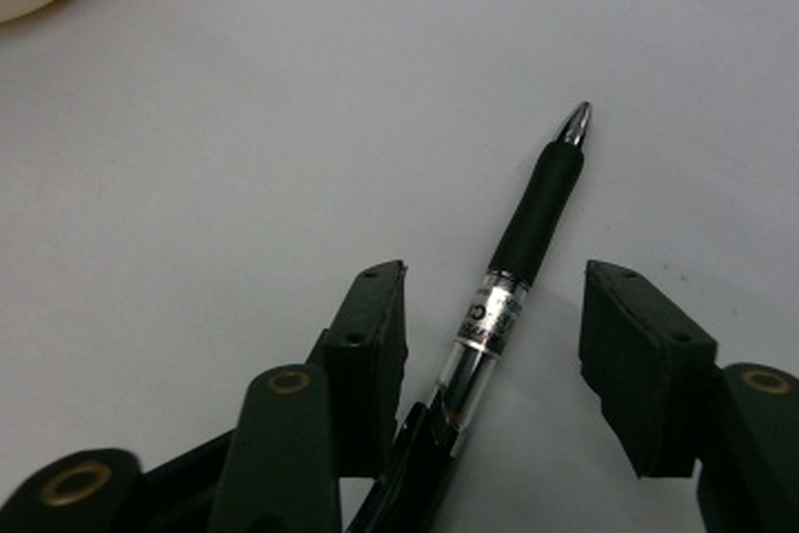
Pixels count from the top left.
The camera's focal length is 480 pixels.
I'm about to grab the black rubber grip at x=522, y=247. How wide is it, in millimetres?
Approximately 10 millimetres.
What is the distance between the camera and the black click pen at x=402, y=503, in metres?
Close to 0.090 metres.
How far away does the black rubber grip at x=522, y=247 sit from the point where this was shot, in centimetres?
Close to 12.0 centimetres.
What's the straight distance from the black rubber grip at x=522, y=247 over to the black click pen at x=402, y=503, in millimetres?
Around 64 millimetres, point to point.
